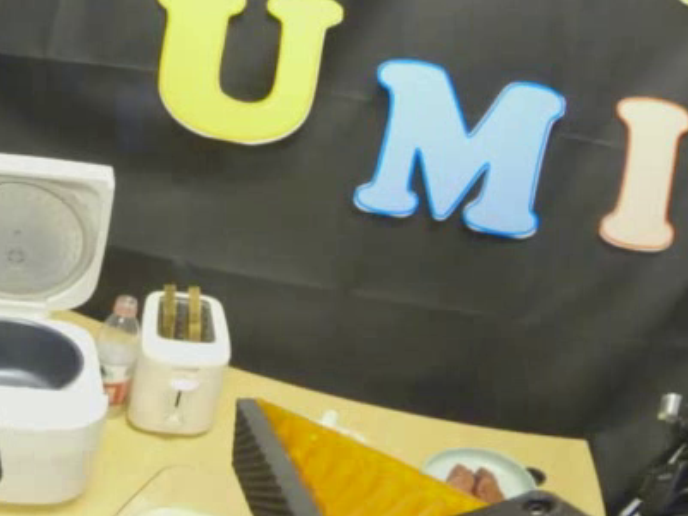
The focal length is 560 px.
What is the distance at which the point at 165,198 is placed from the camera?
1.032 meters

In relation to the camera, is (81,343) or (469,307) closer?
(81,343)

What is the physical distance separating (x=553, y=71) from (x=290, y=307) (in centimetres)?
72.5

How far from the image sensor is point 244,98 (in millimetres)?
971

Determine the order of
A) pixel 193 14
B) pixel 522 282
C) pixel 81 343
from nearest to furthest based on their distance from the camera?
pixel 81 343
pixel 193 14
pixel 522 282

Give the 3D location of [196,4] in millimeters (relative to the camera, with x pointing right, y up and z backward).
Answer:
(-250, 542, -903)

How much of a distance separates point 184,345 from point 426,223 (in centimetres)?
51.0

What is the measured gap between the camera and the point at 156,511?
591 millimetres

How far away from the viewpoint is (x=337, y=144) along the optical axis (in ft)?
3.257

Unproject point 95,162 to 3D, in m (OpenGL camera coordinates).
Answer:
(-0.497, 0.218, -1.001)

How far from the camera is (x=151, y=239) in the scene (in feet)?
3.471

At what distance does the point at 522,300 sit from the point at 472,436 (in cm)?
30.5

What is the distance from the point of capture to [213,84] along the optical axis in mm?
947

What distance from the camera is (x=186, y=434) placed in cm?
79.9

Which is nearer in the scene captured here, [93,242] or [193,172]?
[93,242]

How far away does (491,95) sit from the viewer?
0.950m

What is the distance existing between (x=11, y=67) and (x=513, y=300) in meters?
1.196
